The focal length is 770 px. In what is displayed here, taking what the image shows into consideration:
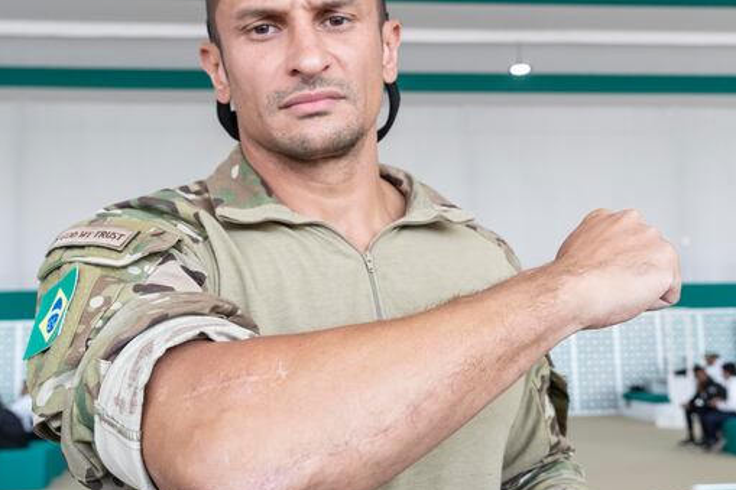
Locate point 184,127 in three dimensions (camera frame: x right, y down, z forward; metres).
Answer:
(-3.13, -2.00, 13.14)

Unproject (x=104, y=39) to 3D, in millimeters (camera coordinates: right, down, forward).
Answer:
(-3412, -2664, 9963)

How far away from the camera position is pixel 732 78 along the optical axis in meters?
12.4

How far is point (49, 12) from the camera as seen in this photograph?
8900mm

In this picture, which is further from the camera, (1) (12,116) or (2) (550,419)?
(1) (12,116)

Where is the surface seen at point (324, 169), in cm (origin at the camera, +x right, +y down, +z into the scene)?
(-7, -11, 117)

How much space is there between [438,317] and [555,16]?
31.3ft

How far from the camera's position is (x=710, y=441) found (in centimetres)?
970

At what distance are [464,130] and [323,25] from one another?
12915 millimetres

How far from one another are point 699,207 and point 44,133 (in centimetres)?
1156

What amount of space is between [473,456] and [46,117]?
13179 millimetres

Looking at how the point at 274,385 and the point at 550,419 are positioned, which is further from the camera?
the point at 550,419

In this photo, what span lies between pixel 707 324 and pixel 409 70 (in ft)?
23.9

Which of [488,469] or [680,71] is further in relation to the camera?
[680,71]

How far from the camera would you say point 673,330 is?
1411 cm

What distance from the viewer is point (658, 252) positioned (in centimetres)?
80

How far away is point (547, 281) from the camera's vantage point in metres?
0.73

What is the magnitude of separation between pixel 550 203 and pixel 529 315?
13.6 metres

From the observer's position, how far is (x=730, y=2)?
28.0 ft

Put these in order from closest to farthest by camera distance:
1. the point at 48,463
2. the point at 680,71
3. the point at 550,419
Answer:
the point at 550,419, the point at 48,463, the point at 680,71

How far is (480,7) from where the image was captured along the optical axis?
8978 mm

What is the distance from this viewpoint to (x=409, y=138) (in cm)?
1358

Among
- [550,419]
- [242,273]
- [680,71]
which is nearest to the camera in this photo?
[242,273]
